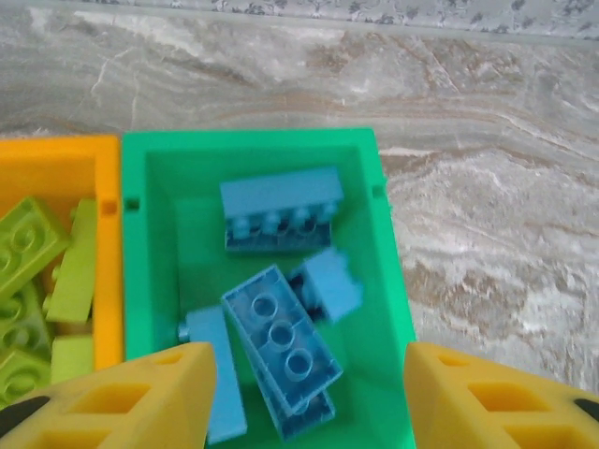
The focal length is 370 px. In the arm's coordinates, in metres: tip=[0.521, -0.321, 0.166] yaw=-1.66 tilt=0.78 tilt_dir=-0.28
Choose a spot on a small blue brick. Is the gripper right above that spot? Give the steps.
Small blue brick: pixel (323, 284)
Where the gripper would land: (275, 353)
Offset right in the picture: about 0.020 m
Offset up in the picture: about 0.031 m
Picture right, in the arm's axes = (cos(yaw), sin(yaw)) = (cos(-1.66), sin(-1.66)) = (-0.089, -0.996)
Picture up, in the arm's axes = (-sin(yaw), cos(yaw)) = (0.996, -0.089)
Move = offset right * picture right + offset up * picture up = 0.020 * (-0.089, -0.996) + 0.031 * (0.996, -0.089) = (0.029, -0.023) m
Target = tip + move = (0.521, -0.321) + (0.029, -0.023) = (0.550, -0.344) m
Distance to move = sqrt(0.029^2 + (-0.023)^2) = 0.037 m
Lined up (within 0.02 m)? 0.037 >= 0.02, so no
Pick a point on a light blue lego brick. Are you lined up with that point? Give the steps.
Light blue lego brick: pixel (298, 365)
Where the gripper would land: (275, 353)
Offset right in the picture: about 0.011 m
Offset up in the picture: about -0.005 m
Picture right, in the arm's axes = (cos(yaw), sin(yaw)) = (cos(-1.66), sin(-1.66)) = (-0.089, -0.996)
Picture up, in the arm's axes = (-sin(yaw), cos(yaw)) = (0.996, -0.089)
Move = offset right * picture right + offset up * picture up = 0.011 * (-0.089, -0.996) + (-0.005) * (0.996, -0.089) = (-0.006, -0.011) m
Target = tip + move = (0.521, -0.321) + (-0.006, -0.011) = (0.515, -0.332) m
Distance to move = sqrt((-0.006)^2 + (-0.011)^2) = 0.013 m
Lined up (within 0.02 m)? 0.013 < 0.02, so yes
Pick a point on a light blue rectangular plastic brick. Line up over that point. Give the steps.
Light blue rectangular plastic brick: pixel (316, 412)
Where the gripper would land: (275, 353)
Offset right in the picture: about 0.026 m
Offset up in the picture: about -0.031 m
Picture right, in the arm's axes = (cos(yaw), sin(yaw)) = (cos(-1.66), sin(-1.66)) = (-0.089, -0.996)
Picture up, in the arm's axes = (-sin(yaw), cos(yaw)) = (0.996, -0.089)
Move = offset right * picture right + offset up * picture up = 0.026 * (-0.089, -0.996) + (-0.031) * (0.996, -0.089) = (-0.033, -0.023) m
Target = tip + move = (0.521, -0.321) + (-0.033, -0.023) = (0.488, -0.344) m
Distance to move = sqrt((-0.033)^2 + (-0.023)^2) = 0.040 m
Lined up before the move (within 0.02 m)? 0.040 >= 0.02, so no
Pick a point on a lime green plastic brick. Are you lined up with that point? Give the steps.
Lime green plastic brick: pixel (69, 301)
Where the gripper would land: (275, 353)
Offset right in the picture: about -0.103 m
Offset up in the picture: about 0.025 m
Picture right, in the arm's axes = (cos(yaw), sin(yaw)) = (cos(-1.66), sin(-1.66)) = (-0.089, -0.996)
Picture up, in the arm's axes = (-sin(yaw), cos(yaw)) = (0.996, -0.089)
Move = offset right * picture right + offset up * picture up = -0.103 * (-0.089, -0.996) + 0.025 * (0.996, -0.089) = (0.034, 0.100) m
Target = tip + move = (0.521, -0.321) + (0.034, 0.100) = (0.555, -0.221) m
Distance to move = sqrt(0.034^2 + 0.100^2) = 0.106 m
Lined up (within 0.02 m)? 0.106 >= 0.02, so no
